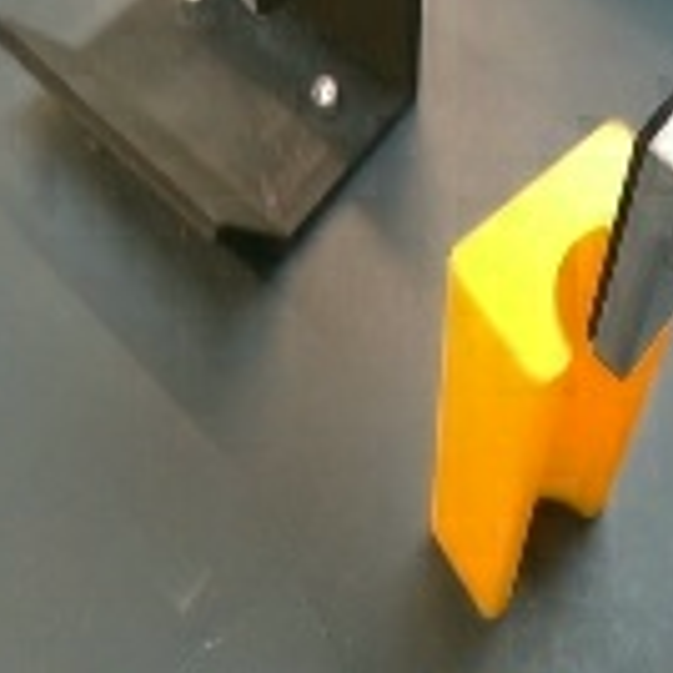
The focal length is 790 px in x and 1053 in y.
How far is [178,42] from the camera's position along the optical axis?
1.057ft

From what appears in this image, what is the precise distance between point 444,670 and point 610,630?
48mm

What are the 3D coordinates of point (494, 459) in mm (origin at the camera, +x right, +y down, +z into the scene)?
(35, 20, 171)

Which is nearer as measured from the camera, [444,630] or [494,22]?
[444,630]

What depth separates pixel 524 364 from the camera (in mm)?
142

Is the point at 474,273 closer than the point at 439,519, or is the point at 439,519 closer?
the point at 474,273

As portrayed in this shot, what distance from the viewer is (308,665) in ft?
0.727

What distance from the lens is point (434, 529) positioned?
0.760ft

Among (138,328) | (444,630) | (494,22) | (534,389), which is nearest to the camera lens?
(534,389)

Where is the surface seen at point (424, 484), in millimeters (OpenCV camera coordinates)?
(27, 34, 241)

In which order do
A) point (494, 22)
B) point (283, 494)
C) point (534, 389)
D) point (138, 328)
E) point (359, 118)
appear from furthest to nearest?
point (494, 22) → point (359, 118) → point (138, 328) → point (283, 494) → point (534, 389)

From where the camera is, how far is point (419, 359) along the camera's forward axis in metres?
0.260

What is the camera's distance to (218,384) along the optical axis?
26.1 centimetres

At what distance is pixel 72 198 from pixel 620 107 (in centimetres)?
21.3

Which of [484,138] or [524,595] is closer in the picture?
[524,595]

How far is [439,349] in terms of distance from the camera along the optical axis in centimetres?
26.1

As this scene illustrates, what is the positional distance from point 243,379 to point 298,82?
9.9 cm

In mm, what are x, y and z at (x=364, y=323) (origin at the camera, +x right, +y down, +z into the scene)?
(10, -3, 267)

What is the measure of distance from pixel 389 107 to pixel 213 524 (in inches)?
5.36

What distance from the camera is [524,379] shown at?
143 millimetres

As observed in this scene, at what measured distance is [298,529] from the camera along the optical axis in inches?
9.39

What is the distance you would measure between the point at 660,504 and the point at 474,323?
115 mm

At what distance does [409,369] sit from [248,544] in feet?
0.217
